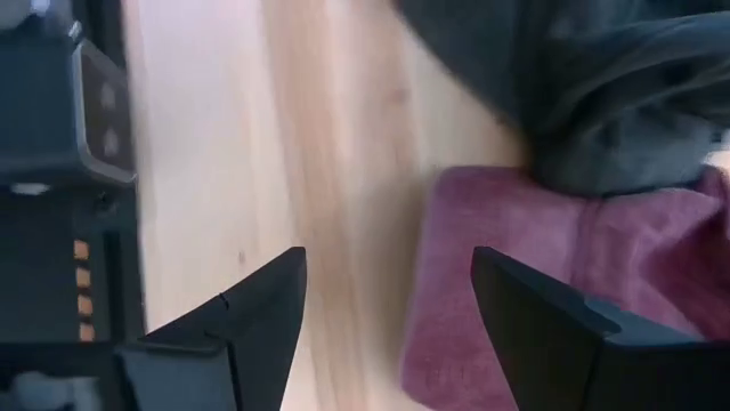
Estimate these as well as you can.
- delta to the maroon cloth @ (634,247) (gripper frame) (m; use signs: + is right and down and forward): [+0.124, +0.027, +0.068]
